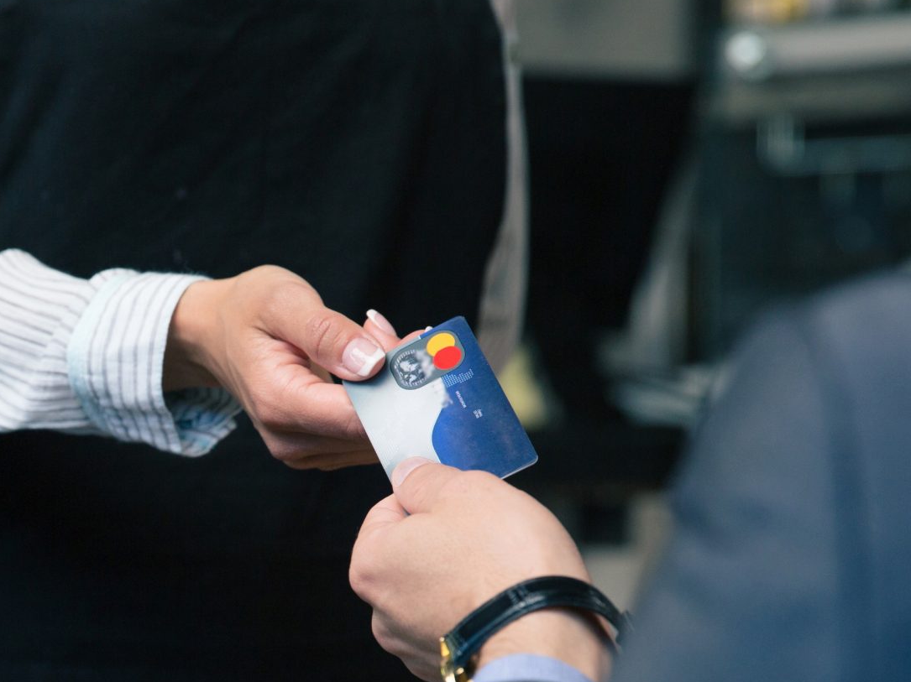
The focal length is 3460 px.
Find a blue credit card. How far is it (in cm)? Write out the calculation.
Pixel: (441, 407)
Endpoints: (344, 385), (536, 452)
Size in pixels = √((536 - 344)² + (452 - 385)²) = 203 px
Real size ≈ 8.1 cm
Distance = focal length × real size / size in pixels = 3460 × 8.1 / 203 = 138.1 cm
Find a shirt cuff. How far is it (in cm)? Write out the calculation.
Pixel: (138, 368)
Endpoints: (95, 278), (185, 454)
Size in pixels = √((185 - 95)² + (454 - 278)²) = 198 px
Real size ≈ 9.1 cm
Distance = focal length × real size / size in pixels = 3460 × 9.1 / 198 = 159.0 cm
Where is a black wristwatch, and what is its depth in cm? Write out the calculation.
Pixel: (512, 611)
Endpoints: (441, 656), (600, 590)
Size in pixels = √((600 - 441)² + (656 - 590)²) = 172 px
Real size ≈ 6.2 cm
Distance = focal length × real size / size in pixels = 3460 × 6.2 / 172 = 124.7 cm
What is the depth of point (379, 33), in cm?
177.4
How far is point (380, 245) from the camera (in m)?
1.78
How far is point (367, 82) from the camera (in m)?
1.77
